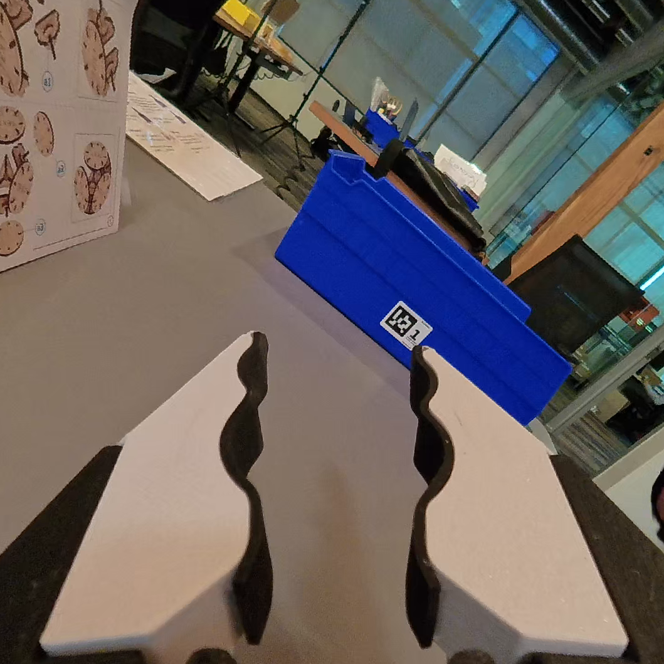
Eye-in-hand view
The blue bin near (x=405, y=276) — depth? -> Approx. 44.7 centimetres.
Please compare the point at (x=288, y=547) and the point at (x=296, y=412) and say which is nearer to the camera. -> The point at (x=288, y=547).
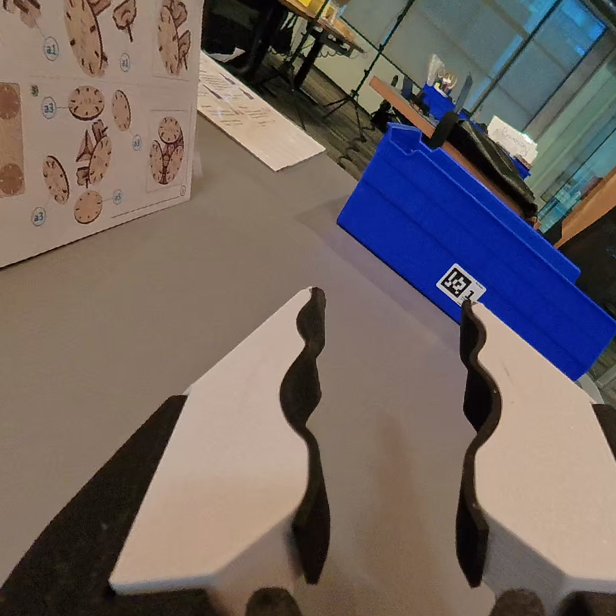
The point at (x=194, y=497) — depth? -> Approx. 7.6 centimetres.
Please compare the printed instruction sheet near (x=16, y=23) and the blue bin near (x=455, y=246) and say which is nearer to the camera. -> The printed instruction sheet.
